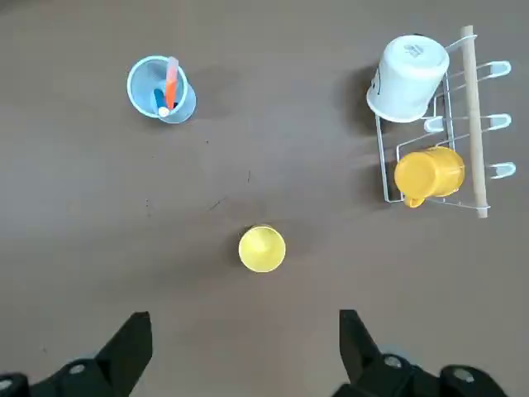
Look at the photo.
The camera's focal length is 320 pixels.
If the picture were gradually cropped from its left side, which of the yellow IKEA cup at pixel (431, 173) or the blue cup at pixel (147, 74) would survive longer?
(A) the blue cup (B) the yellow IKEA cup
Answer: (B)
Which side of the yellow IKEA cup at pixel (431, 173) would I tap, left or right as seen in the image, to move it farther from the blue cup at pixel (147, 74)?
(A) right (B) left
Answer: (B)
